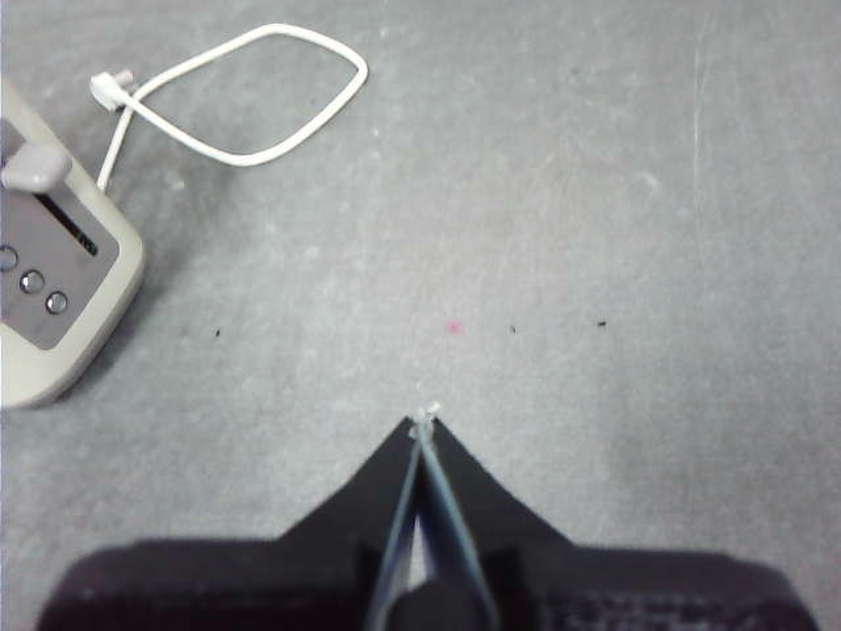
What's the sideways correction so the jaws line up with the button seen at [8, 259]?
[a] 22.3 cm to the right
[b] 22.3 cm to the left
[b]
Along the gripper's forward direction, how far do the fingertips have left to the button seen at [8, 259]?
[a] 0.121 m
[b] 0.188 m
[b]
